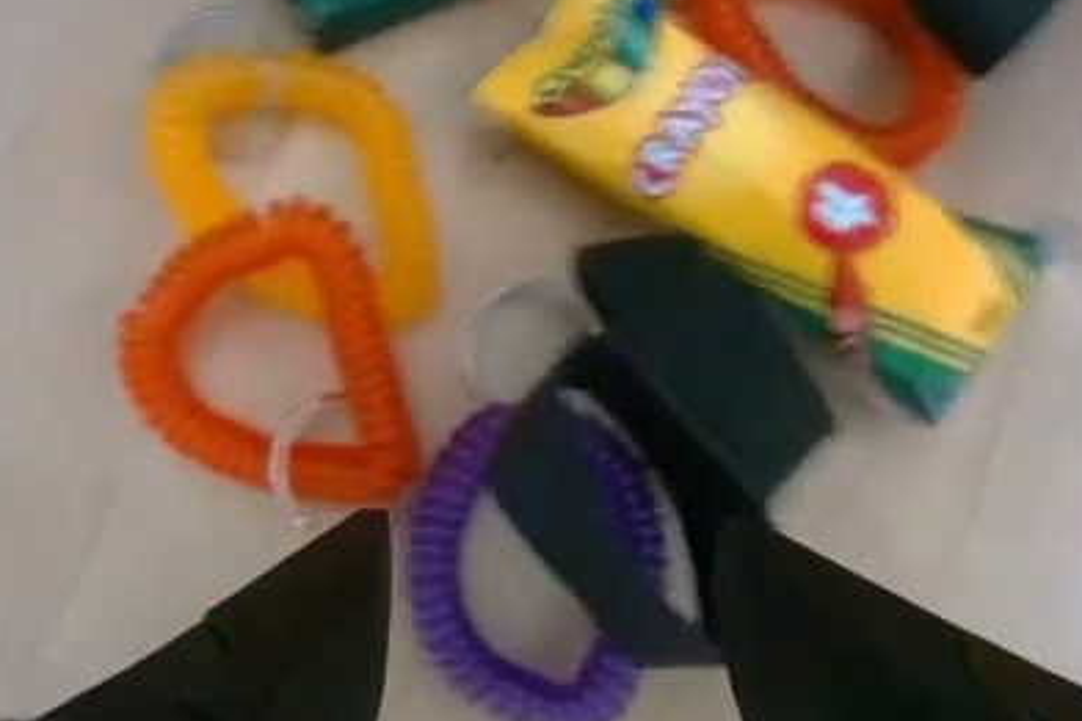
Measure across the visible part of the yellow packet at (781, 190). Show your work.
Actual size ≈ 9.2 cm
Edges: (545, 24), (995, 340)
Size in pixels = sqrt((995 - 545)^2 + (340 - 24)^2) = 550 px
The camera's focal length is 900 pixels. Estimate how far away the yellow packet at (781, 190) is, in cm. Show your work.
Distance from the camera = focal length * actual size / size in pixels = 900 * 9.2 / 550 = 15.1 cm
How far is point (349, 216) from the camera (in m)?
0.16
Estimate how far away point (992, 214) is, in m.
0.17
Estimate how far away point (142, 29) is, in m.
0.16
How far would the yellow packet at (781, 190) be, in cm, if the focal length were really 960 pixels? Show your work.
Distance from the camera = focal length * actual size / size in pixels = 960 * 9.2 / 550 = 16.1 cm
